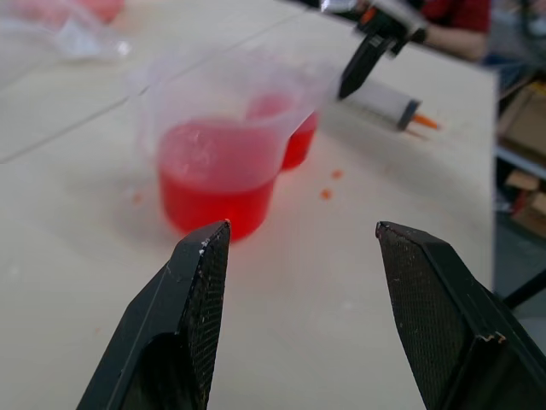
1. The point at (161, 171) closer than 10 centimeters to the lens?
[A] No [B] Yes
[A] No
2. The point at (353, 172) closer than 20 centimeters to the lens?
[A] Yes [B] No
[B] No
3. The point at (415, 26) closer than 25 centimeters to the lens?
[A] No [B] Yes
[A] No
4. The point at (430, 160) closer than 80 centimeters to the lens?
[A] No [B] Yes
[B] Yes
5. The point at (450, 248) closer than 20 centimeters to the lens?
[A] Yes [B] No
[A] Yes
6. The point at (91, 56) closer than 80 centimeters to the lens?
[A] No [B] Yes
[B] Yes
